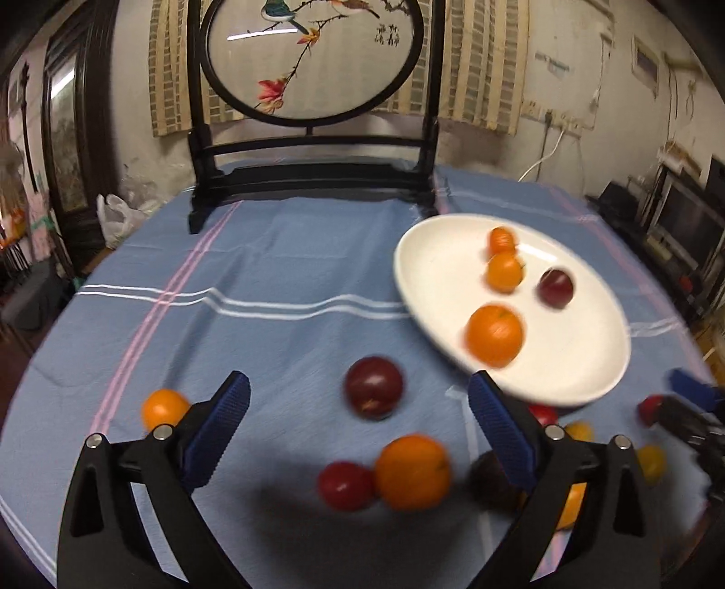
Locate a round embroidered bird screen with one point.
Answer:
[313, 59]

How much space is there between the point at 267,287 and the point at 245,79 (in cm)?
29.0

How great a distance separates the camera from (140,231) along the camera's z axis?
33.3cm

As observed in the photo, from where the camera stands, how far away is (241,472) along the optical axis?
13.1 centimetres

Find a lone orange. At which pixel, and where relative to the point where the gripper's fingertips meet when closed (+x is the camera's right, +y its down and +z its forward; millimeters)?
[164,408], offset (-115, 31, -3)

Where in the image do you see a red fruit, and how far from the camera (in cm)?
[345,486], 11.4 cm

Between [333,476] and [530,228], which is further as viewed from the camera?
[530,228]

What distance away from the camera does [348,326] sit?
217 mm

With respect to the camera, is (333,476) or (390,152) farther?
(390,152)

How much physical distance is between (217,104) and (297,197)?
0.790 metres

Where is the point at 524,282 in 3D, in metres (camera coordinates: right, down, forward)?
(0.182, -0.018, 0.268)

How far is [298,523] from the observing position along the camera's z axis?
4.39 inches

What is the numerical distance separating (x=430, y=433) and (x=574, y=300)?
9.14 inches

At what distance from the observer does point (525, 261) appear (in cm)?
29.3

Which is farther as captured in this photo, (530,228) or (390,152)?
(390,152)

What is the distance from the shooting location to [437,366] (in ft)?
0.633

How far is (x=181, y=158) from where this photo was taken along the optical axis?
36.86 inches

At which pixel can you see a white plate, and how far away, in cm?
[576, 376], 17.5 cm

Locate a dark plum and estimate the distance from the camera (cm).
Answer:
(374, 386), 15.1 cm

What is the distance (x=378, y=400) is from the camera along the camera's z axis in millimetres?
152

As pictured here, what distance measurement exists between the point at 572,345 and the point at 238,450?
286 mm

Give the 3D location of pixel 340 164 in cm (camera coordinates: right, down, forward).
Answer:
(-2.7, -19.1, 36.7)
